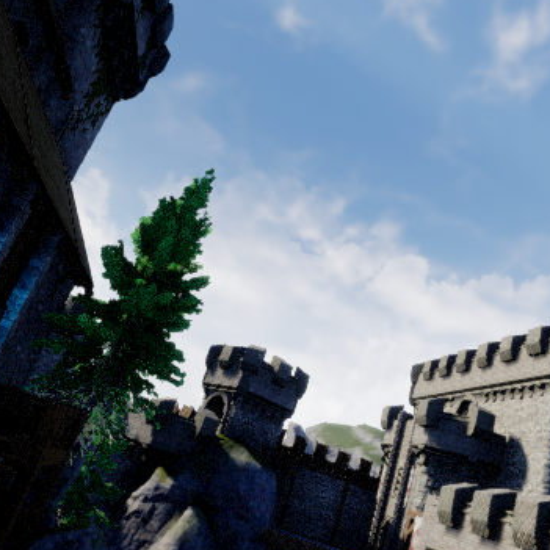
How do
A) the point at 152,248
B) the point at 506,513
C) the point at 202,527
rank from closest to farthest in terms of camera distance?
the point at 152,248
the point at 506,513
the point at 202,527

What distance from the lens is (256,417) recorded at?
38213mm

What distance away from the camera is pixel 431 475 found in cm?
3374

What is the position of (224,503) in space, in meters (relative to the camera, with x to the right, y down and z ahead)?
(-3.19, 14.82, 31.85)

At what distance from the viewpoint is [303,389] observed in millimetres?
40261

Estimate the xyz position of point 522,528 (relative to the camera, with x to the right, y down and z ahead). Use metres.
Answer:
(9.68, 9.95, 19.10)

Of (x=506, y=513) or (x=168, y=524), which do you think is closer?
(x=506, y=513)

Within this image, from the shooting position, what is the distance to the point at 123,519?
99.4 feet

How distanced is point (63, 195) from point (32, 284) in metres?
3.49

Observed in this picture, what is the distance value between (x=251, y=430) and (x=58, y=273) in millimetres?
23955

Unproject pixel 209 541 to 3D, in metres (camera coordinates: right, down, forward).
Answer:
(-3.89, 15.97, 29.42)

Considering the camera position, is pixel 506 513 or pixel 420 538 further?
pixel 420 538

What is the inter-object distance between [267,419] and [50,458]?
28255 mm

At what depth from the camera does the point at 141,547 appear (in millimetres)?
28966

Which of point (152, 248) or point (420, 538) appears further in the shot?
point (420, 538)

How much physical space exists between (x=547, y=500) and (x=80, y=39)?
25.6 metres

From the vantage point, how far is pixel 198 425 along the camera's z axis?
34.6 metres

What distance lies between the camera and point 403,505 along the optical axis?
34922 mm

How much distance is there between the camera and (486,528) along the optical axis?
21259 mm

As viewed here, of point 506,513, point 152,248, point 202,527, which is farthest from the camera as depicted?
point 202,527

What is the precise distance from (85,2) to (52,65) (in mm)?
4427

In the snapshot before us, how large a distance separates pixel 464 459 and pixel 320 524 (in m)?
13.4

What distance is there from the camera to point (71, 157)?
75.9 feet
